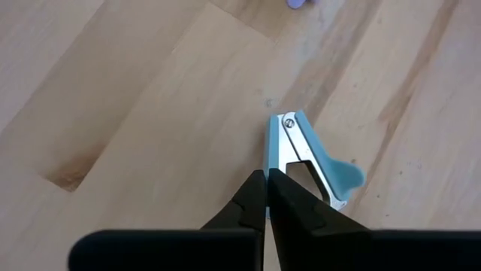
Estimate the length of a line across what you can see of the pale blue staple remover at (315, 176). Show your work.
Actual span: about 5.5 cm
Endpoints: (266, 128), (344, 205)
Span in pixels = sqrt((344 - 266)^2 + (205 - 128)^2) = 110 px
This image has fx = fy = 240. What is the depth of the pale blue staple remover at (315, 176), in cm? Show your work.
Depth = focal length * actual span / span in pixels = 240 * 5.5 / 110 = 12.0 cm
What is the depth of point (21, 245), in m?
0.12
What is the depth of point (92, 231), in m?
0.12
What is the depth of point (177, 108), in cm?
13.4
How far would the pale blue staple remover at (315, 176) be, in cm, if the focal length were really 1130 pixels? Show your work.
Depth = focal length * actual span / span in pixels = 1130 * 5.5 / 110 = 56.5 cm
